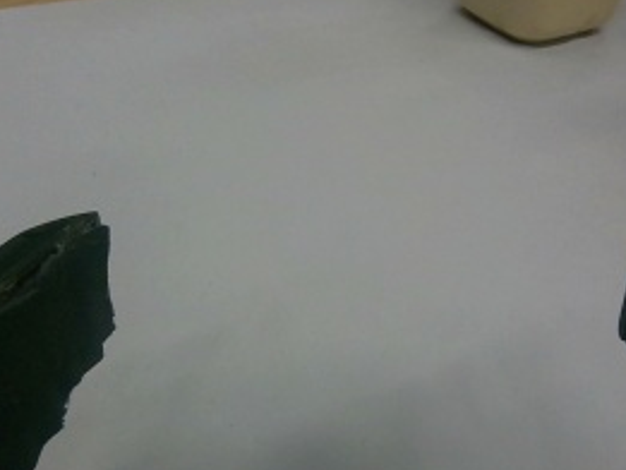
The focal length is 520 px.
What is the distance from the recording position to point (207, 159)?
234 mm

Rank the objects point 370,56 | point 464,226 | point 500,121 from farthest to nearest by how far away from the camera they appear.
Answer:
point 370,56, point 500,121, point 464,226

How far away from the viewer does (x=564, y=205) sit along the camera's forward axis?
0.706 feet

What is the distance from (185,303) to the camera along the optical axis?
0.178 m

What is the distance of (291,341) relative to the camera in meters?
0.168

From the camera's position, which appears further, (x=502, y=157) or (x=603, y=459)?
(x=502, y=157)

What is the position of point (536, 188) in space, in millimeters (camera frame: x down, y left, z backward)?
(-20, -96, -222)

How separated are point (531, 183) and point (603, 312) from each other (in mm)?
69

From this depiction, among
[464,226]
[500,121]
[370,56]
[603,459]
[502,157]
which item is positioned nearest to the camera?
[603,459]

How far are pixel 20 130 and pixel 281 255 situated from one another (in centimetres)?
15.1

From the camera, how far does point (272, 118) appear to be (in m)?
0.258

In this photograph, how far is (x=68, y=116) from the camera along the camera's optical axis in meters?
0.258

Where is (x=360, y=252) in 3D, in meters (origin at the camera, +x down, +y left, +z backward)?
(0.007, -0.018, -0.195)

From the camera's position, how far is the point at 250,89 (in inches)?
10.92

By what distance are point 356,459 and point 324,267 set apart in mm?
69

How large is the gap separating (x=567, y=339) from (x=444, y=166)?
9.3 cm

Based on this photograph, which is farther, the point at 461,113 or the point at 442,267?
the point at 461,113

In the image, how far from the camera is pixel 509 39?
32.5 centimetres

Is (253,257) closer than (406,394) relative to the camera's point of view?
No

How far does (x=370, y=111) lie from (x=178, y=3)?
0.187 m

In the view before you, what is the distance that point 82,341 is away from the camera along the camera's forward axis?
0.080 m

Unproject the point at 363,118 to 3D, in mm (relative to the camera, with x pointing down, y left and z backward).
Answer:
(-58, -25, -259)

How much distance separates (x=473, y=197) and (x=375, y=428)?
11.1cm
